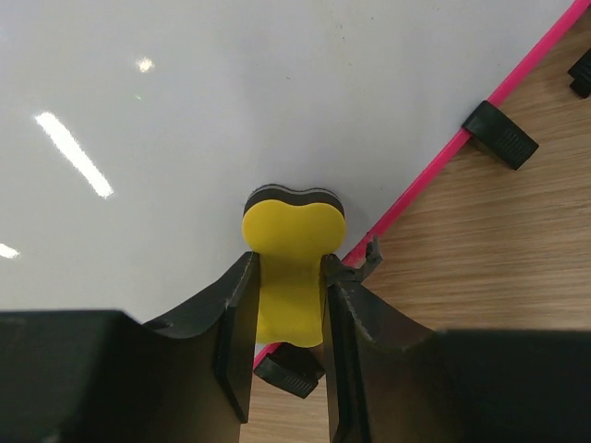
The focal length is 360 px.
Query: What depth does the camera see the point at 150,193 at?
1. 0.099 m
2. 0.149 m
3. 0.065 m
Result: 2. 0.149 m
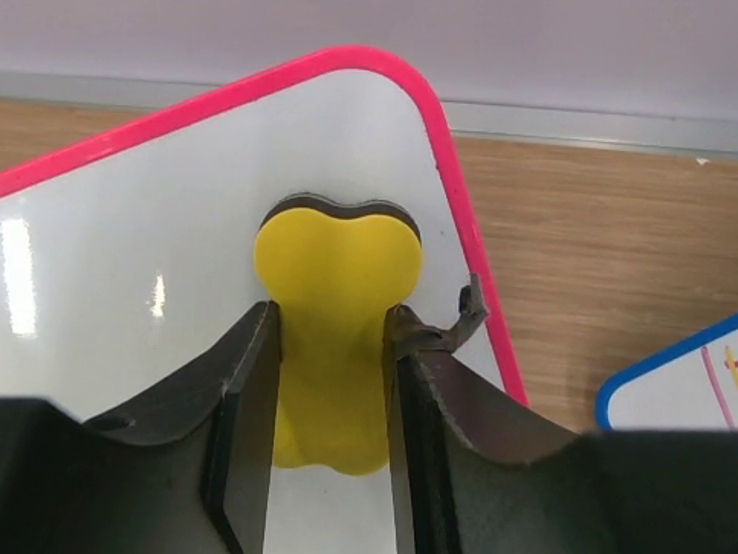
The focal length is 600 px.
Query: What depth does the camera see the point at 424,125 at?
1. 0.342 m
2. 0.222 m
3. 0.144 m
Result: 3. 0.144 m
